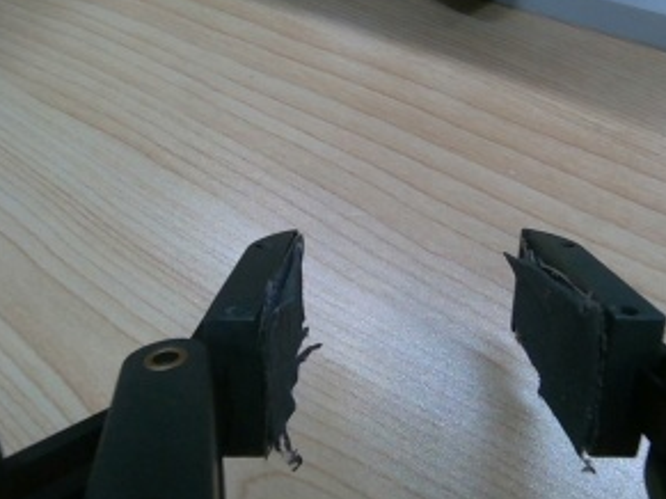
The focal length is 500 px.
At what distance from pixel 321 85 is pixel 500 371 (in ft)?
0.388

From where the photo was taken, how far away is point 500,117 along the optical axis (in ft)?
0.532

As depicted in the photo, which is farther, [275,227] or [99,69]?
[99,69]

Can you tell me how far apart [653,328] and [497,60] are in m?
0.138

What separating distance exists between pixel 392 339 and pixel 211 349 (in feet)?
0.225

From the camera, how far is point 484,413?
0.118 metres

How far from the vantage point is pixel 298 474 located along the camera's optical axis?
0.390ft

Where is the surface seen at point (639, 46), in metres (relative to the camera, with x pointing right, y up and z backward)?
(0.110, 0.073, -0.169)

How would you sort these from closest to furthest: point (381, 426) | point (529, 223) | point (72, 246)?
point (381, 426)
point (529, 223)
point (72, 246)

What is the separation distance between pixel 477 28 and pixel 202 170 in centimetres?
11.6

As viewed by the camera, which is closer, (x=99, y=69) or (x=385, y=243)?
(x=385, y=243)

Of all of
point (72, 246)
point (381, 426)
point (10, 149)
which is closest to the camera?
point (381, 426)

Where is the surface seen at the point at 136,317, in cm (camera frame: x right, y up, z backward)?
(-5.6, -1.9, -14.7)

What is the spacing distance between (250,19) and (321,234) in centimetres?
11.3

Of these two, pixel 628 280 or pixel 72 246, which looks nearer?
pixel 628 280

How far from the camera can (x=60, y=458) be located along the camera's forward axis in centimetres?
6.3

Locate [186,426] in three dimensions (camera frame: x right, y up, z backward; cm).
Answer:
(-1.6, -2.0, -5.7)

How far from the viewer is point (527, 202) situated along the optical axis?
14.5cm

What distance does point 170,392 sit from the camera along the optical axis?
6.2cm

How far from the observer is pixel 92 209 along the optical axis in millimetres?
169

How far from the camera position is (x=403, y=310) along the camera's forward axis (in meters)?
0.135

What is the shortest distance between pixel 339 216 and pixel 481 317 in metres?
0.052

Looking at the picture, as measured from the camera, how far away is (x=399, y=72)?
0.591 feet
